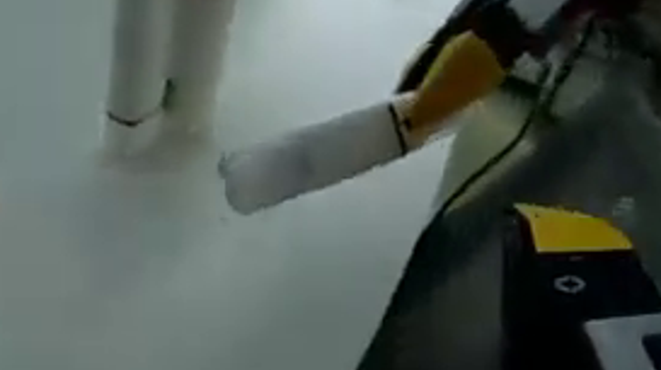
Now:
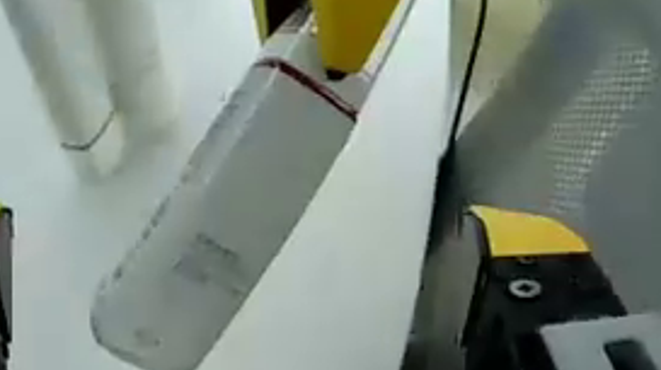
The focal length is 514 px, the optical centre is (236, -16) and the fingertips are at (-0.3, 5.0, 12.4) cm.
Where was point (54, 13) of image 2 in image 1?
[152, 4]
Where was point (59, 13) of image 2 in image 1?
[155, 6]
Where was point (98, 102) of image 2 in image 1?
[154, 91]
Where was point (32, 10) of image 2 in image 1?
out of view
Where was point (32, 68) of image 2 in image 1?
[117, 43]
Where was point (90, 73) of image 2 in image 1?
[158, 65]
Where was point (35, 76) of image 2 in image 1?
[116, 50]
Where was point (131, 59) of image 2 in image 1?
[196, 66]
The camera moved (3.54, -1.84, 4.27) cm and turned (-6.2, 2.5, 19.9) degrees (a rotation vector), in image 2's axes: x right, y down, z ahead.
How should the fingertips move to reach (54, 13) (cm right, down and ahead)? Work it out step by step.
In image 1: (152, 4)
Lens distortion: too large to triangulate
Estimated depth ≈ 25.0 cm
Right of the camera ≈ -9.3 cm
Down from the camera ≈ 1.5 cm
Offset = (right, down, depth) − fingertips = (-9.3, 1.5, 25.0) − (-0.3, 5.0, 12.4) = (-9.0, -3.5, 12.6) cm
Between the fingers? no
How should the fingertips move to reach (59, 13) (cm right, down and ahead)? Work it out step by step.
In image 1: (155, 6)
Lens distortion: too large to triangulate
Estimated depth ≈ 25.4 cm
Right of the camera ≈ -9.1 cm
Down from the camera ≈ 1.5 cm
Offset = (right, down, depth) − fingertips = (-9.1, 1.5, 25.4) − (-0.3, 5.0, 12.4) = (-8.8, -3.5, 13.0) cm
Between the fingers? no
